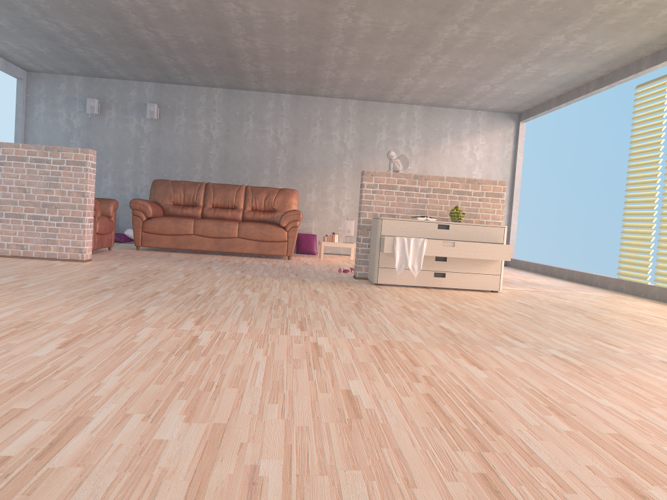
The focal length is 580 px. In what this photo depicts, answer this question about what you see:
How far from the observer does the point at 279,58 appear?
705 centimetres

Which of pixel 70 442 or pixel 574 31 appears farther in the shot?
pixel 574 31

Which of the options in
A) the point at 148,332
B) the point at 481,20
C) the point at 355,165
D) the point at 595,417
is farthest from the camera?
the point at 355,165

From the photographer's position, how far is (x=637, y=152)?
6092 millimetres

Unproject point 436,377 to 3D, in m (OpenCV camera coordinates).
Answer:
(0.38, 0.48, 2.15)

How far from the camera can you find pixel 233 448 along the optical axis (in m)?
1.37

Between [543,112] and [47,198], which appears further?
[543,112]

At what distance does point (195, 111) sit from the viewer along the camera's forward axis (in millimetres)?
8953

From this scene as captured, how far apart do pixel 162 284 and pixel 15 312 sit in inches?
56.3

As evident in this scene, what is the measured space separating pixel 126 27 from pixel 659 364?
594 centimetres

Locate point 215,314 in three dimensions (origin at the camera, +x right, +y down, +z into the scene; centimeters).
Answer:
(-64, 35, 314)

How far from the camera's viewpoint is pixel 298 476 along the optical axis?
4.11ft

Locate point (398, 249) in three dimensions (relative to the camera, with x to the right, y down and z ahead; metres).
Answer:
(0.56, 0.00, 4.93)

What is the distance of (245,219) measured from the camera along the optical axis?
26.2ft

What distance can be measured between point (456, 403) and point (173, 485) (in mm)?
984

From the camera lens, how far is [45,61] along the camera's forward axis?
8015mm

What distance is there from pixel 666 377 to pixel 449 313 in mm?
1523

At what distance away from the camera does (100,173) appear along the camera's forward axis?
351 inches

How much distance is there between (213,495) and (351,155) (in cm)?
829

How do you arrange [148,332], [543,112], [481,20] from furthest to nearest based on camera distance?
[543,112] → [481,20] → [148,332]

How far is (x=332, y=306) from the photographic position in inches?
146

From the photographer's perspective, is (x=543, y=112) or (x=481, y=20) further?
(x=543, y=112)

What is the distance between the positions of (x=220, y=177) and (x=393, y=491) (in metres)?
8.22
